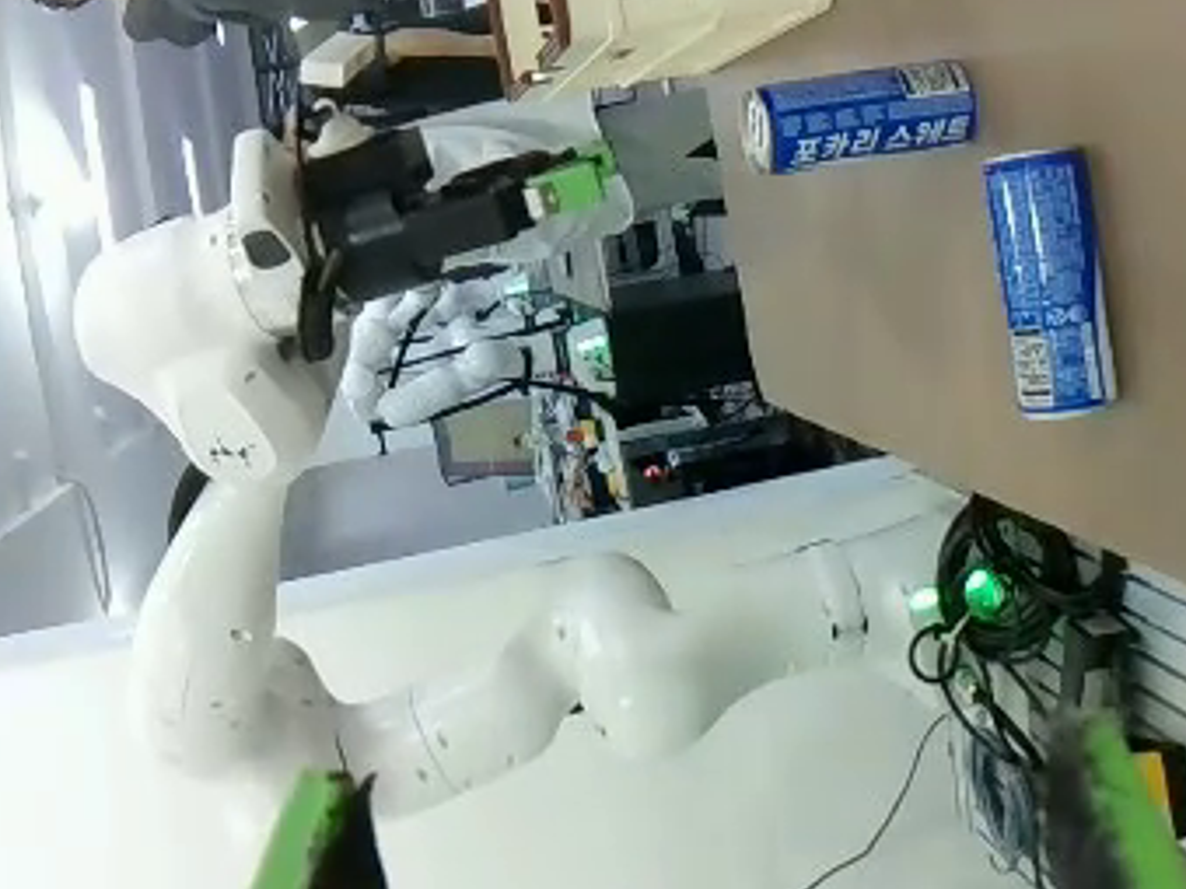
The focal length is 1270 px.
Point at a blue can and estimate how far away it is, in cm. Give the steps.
Position in the image: (1033, 190)
Opposite edges: (1033, 151), (1071, 415)
Span in the image = √((1071 - 1033)² + (415 - 151)²) = 267 px
Actual span ≈ 13.3 cm
Distance from the camera = focal length × actual span / span in the image = 1270 × 13.3 / 267 = 63.3 cm
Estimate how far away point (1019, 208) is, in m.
0.62
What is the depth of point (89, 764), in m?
1.70
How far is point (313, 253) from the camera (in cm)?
68.3
